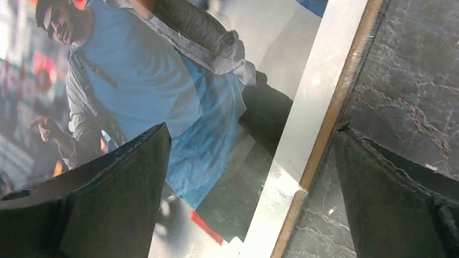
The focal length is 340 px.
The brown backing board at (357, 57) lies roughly 6 cm from the fingertips.
